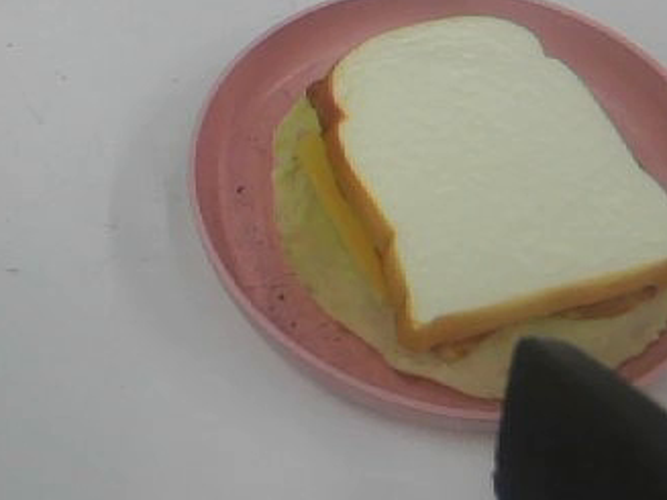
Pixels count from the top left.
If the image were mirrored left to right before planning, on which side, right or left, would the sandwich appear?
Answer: left
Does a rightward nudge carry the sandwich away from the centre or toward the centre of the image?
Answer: away from the centre
